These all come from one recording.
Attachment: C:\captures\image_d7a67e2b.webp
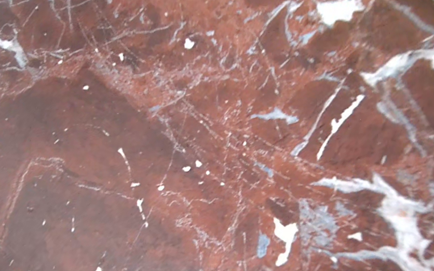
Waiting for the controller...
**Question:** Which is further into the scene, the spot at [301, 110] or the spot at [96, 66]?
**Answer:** spot at [96, 66]

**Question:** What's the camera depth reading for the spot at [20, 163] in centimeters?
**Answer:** 21.3

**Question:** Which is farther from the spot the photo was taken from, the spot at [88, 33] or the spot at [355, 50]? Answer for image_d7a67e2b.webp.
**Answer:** spot at [88, 33]

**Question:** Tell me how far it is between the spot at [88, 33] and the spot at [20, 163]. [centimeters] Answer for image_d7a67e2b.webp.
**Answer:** 8.0

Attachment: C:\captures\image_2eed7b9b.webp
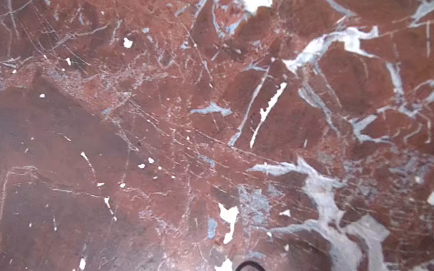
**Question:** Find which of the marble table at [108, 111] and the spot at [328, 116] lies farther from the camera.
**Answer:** marble table at [108, 111]

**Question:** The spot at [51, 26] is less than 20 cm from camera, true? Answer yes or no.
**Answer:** No.

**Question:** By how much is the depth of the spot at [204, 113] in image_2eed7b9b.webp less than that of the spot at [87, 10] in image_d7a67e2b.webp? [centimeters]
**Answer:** 6.1

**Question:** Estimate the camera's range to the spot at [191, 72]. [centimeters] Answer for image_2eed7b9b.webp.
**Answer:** 18.5

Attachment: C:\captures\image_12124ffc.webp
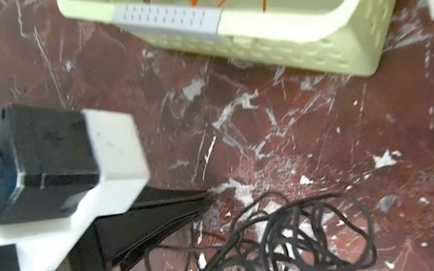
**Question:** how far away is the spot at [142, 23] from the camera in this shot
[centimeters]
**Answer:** 20.3

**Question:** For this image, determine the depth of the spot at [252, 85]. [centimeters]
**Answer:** 25.6

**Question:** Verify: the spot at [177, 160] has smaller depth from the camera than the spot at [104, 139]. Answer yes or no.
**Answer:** No.

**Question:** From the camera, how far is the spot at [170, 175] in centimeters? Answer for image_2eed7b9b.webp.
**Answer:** 18.1

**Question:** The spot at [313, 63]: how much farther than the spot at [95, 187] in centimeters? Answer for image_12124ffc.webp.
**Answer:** 7.7

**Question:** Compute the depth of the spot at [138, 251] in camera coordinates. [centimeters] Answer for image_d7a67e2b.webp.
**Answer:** 16.1

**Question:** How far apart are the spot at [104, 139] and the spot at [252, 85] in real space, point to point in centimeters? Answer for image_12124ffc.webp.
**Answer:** 14.2

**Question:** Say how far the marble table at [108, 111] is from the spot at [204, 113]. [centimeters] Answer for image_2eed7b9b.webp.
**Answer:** 5.9

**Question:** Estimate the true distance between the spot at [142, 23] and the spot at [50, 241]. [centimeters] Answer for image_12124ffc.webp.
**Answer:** 11.3

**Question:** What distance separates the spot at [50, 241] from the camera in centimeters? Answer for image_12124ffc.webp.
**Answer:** 15.2

